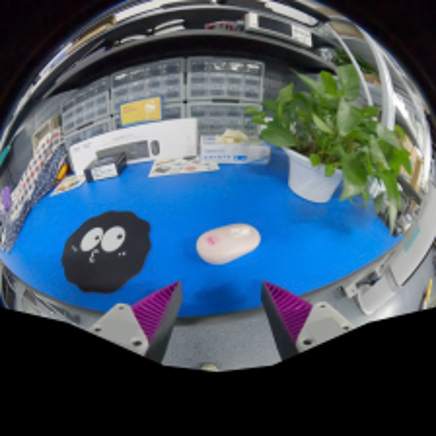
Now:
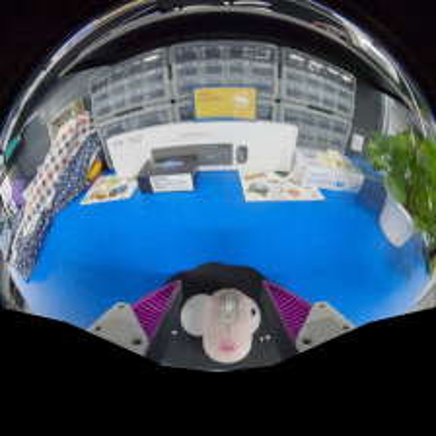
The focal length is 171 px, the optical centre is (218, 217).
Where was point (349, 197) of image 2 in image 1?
[255, 168]
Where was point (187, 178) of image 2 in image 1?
[112, 166]
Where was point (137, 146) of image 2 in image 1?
[87, 150]
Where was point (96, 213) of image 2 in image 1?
[59, 198]
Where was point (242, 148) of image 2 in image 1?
[154, 143]
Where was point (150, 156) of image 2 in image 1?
[95, 157]
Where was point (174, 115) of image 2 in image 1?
[112, 126]
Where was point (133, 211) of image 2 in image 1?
[79, 193]
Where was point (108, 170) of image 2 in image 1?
[71, 172]
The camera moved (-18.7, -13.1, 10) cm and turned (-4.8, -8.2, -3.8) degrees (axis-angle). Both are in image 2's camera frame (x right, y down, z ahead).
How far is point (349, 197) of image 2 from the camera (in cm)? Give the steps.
In image 1: (255, 168)
Lens distortion: too large to triangulate
Estimated depth ≈ 37.8 cm
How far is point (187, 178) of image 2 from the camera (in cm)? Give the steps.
In image 1: (112, 166)
Lens distortion: too large to triangulate
Estimated depth ≈ 37.6 cm
